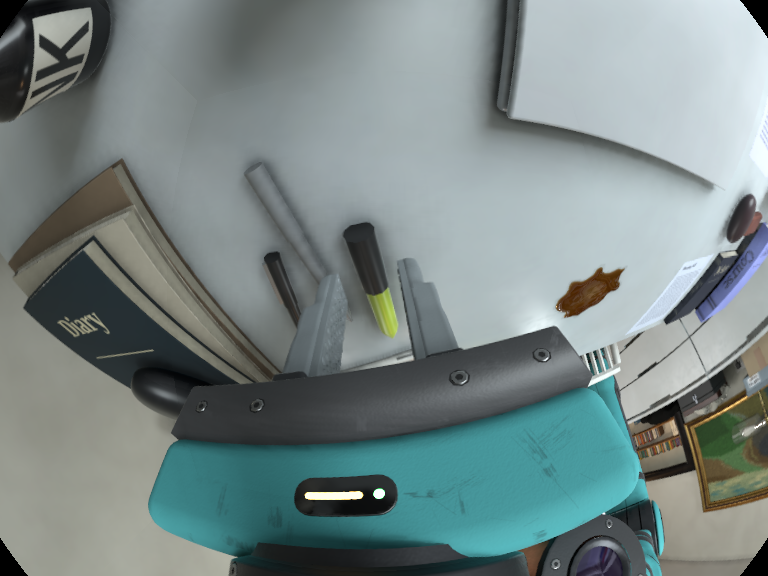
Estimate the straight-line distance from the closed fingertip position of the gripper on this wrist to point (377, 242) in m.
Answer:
0.023

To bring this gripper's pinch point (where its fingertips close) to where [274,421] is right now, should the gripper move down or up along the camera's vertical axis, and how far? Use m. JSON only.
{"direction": "down", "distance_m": 0.035}

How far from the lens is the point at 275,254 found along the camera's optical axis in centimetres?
16.1

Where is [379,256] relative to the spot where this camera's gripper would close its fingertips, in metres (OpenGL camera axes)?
(0.004, 0.015, -0.008)

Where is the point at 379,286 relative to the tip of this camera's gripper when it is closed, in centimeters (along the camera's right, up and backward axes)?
(0.4, -0.2, -2.3)

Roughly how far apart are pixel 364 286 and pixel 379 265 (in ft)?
0.065

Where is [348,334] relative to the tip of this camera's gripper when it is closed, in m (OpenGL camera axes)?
(-0.025, -0.045, -0.094)

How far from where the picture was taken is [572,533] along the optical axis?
39mm

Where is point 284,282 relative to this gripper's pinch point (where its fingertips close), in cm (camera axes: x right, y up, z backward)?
(-5.8, 0.0, -2.0)

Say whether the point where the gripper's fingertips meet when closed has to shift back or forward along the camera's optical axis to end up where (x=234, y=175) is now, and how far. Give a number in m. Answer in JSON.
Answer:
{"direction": "back", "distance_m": 0.033}

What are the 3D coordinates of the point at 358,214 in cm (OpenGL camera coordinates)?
(-1.4, 4.1, -15.1)

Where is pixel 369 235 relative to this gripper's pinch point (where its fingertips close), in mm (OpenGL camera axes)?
(-1, 25, 6)

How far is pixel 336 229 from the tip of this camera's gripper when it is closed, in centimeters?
3.7

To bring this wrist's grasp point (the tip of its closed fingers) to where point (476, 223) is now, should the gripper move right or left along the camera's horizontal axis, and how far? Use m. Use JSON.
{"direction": "right", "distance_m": 0.065}

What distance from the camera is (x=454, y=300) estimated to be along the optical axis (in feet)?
0.737

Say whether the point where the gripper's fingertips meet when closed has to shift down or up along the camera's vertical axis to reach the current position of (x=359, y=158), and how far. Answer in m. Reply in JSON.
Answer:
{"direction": "up", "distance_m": 0.060}

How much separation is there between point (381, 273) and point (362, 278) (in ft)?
0.040

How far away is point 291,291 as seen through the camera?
183 millimetres

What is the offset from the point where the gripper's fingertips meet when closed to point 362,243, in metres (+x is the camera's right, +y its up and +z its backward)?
(-0.004, 0.021, 0.006)

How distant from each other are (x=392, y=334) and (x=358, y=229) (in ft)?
0.347
